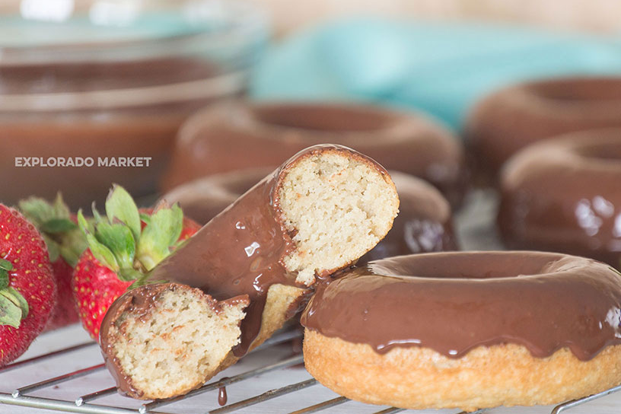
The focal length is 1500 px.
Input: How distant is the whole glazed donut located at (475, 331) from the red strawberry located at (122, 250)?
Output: Around 8.8 centimetres
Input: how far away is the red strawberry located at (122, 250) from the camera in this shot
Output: Around 35.2 centimetres
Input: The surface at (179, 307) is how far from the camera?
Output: Around 33.6 centimetres
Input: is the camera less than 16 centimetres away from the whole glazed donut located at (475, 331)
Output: No
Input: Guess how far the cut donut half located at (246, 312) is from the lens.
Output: Around 34.0 centimetres
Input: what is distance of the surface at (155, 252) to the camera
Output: Around 35.4 centimetres
